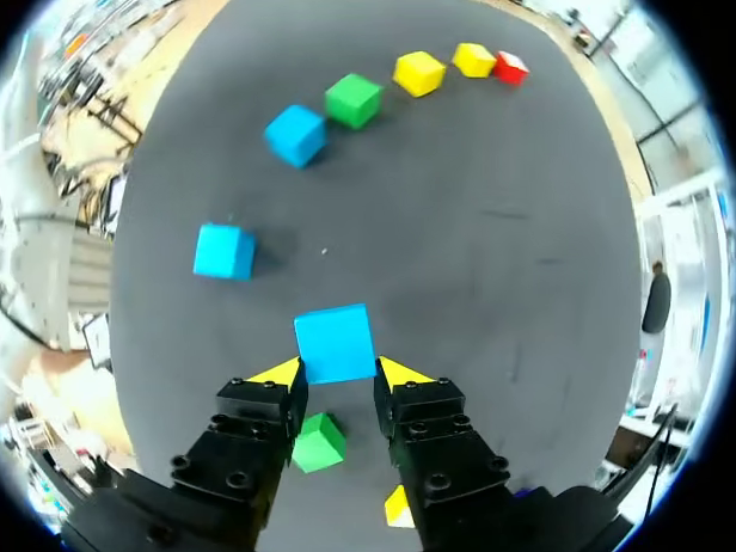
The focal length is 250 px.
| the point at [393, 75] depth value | 18.5 centimetres |
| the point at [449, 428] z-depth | 6.7 centimetres |
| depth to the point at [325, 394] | 16.2 centimetres |
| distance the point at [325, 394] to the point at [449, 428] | 11.6 centimetres |
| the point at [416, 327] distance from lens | 17.0 centimetres |
